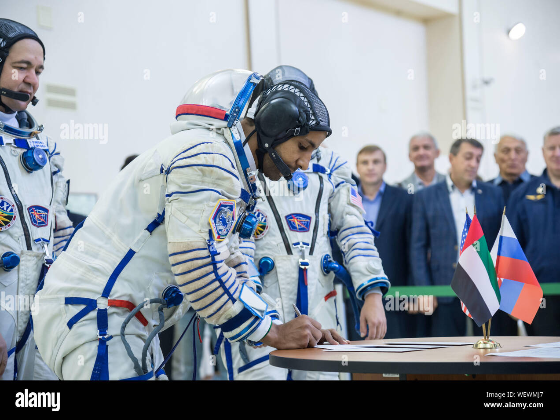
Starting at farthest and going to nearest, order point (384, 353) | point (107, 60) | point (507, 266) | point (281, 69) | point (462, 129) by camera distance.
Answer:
1. point (462, 129)
2. point (107, 60)
3. point (281, 69)
4. point (507, 266)
5. point (384, 353)

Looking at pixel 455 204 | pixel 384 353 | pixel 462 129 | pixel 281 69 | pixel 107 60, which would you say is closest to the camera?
pixel 384 353

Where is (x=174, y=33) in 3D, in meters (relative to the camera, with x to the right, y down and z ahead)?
(-1.07, -1.79, 5.99)

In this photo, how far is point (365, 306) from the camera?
8.65 ft

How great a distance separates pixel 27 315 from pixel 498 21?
30.8ft

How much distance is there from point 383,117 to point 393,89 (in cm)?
54

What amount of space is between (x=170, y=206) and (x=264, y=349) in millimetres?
1177

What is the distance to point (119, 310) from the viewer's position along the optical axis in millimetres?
1814

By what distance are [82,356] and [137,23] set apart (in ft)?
15.2

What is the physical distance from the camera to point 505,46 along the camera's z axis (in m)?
9.90

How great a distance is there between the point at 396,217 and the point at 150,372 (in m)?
3.25

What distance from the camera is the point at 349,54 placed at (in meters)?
8.09

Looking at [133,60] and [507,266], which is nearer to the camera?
[507,266]

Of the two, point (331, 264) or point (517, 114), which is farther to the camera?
point (517, 114)

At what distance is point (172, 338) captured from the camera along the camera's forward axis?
4.83m

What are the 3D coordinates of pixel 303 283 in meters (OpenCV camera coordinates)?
(0.11, 0.33, 2.66)

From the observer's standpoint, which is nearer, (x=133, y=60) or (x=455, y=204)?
(x=455, y=204)

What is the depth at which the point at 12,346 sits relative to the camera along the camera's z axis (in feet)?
8.15

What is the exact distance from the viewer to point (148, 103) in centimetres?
581

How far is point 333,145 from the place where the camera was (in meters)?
7.52

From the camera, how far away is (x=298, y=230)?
8.98ft

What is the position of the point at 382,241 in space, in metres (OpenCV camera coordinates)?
(0.81, 0.25, 4.72)

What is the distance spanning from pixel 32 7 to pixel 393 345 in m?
4.47
